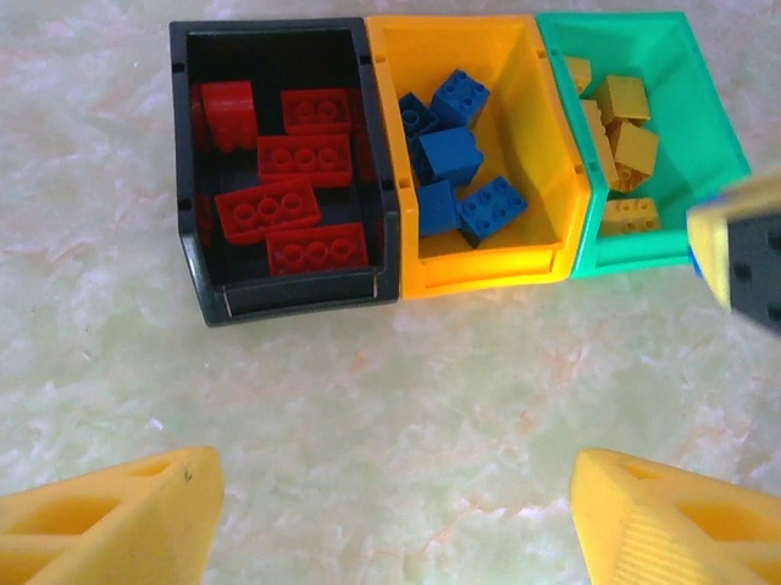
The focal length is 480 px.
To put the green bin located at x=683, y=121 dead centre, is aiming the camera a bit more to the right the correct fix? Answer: yes
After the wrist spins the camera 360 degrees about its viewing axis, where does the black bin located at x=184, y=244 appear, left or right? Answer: left
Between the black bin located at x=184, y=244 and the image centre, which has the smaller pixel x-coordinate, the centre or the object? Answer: the object
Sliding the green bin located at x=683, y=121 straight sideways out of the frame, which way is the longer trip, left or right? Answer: left
